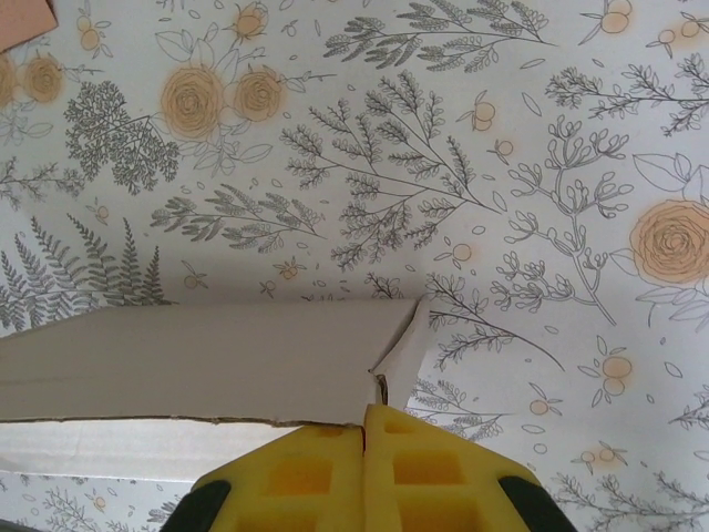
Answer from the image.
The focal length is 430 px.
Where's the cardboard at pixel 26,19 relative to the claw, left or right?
Left.
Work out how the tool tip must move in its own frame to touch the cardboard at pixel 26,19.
200 millimeters left, 97 millimeters up, 229 millimeters forward.
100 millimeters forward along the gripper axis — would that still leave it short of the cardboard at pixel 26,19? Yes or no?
Yes.
